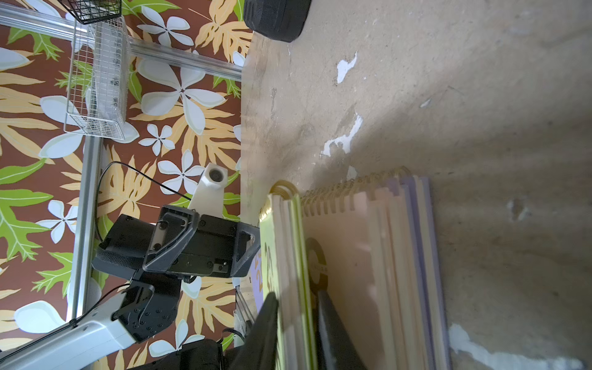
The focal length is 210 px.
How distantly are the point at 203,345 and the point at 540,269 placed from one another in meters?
0.518

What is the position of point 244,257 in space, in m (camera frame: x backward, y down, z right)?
(-0.264, 0.087, -0.063)

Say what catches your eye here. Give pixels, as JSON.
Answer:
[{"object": "pale pink calendar", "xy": [349, 256]}]

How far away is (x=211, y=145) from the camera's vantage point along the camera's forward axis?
0.737 meters

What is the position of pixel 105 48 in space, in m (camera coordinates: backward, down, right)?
(-0.497, -0.305, -0.455)

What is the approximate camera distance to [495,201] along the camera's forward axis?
9.7 cm

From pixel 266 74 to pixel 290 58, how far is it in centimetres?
13.7

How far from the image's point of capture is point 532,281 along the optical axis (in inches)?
3.38

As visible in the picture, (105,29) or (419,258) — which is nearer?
(419,258)

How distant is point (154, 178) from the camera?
65.3 cm

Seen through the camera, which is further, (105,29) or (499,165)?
(105,29)

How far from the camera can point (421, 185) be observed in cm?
12.1

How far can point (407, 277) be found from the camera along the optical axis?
0.104 metres

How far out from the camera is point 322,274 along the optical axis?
0.136 m

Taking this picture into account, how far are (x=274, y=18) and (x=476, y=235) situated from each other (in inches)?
11.65

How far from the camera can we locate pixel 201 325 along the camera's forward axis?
66.4cm

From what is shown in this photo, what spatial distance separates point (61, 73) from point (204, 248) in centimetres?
73.0

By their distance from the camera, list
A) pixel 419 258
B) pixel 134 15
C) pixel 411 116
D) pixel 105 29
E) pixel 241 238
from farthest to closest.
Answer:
1. pixel 134 15
2. pixel 105 29
3. pixel 241 238
4. pixel 411 116
5. pixel 419 258
